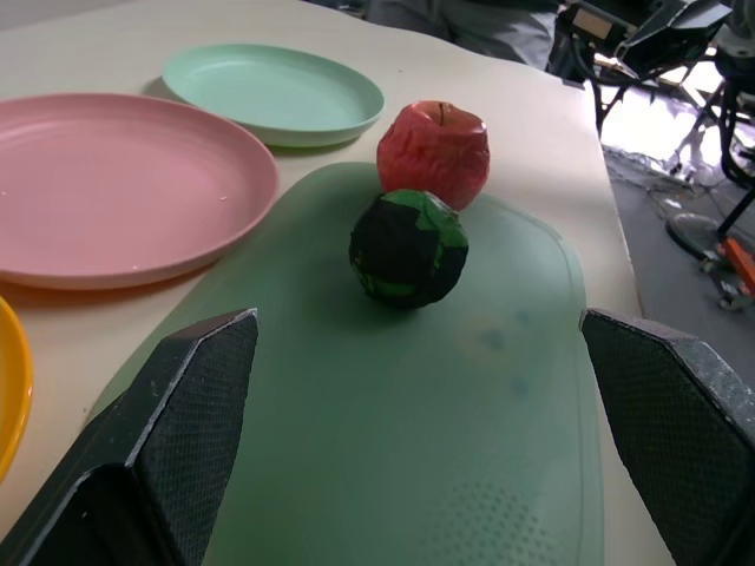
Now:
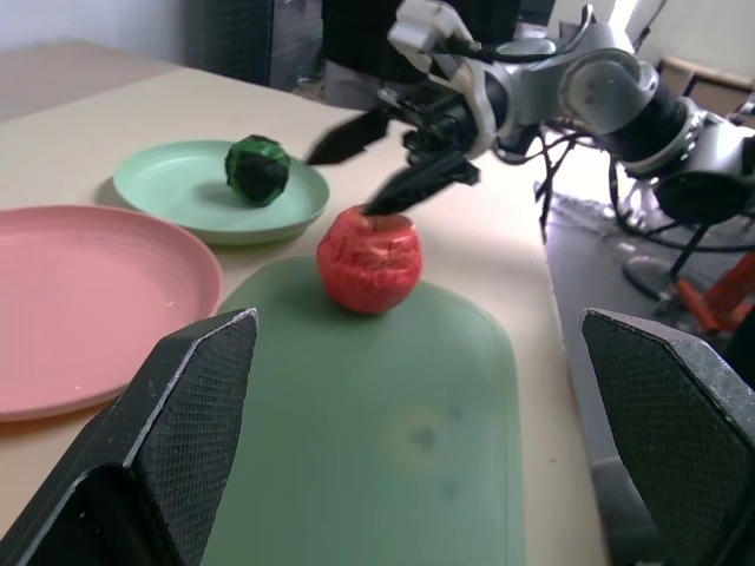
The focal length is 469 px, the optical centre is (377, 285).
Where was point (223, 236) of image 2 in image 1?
[277, 135]
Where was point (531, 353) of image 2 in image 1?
[599, 269]
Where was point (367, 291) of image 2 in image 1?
[432, 191]
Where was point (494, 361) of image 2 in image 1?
[561, 274]
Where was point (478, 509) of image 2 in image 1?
[550, 410]
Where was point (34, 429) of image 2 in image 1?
[96, 301]
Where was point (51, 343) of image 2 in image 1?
[108, 224]
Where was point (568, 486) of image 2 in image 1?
hidden
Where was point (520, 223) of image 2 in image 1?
[583, 147]
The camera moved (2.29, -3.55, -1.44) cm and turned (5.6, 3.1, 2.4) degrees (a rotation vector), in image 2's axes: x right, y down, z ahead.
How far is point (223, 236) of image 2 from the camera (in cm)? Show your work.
Match in image 1: (277, 135)
Lens distortion: small
With the camera's turn undone = (277, 135) rotated by (-5.6, -3.1, -2.4) degrees = (248, 187)
Disparity in y = 187 − 236 = -49 px
Pixels from centre = 187 − 285 = -98 px
Depth = (focal length × move down − pixels from centre × move ahead) ÷ disparity = (469 × (-3.55) − (-98) × (-1.44)) ÷ (-49) = (-1664.95 − 141.12) ÷ (-49) = -1806.07 ÷ (-49) = 36.9 cm
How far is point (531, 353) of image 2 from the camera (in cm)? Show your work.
Match in image 1: (599, 269)
Lens distortion: small
With the camera's turn undone = (599, 269) rotated by (-5.6, -3.1, -2.4) degrees = (569, 306)
Disparity in y = 306 − 353 = -47 px
Pixels from centre = 306 − 285 = 21 px
Depth = (focal length × move down − pixels from centre × move ahead) ÷ disparity = (469 × (-3.55) − 21 × (-1.44)) ÷ (-47) = (-1664.95 − (-30.24)) ÷ (-47) = -1634.71 ÷ (-47) = 34.8 cm
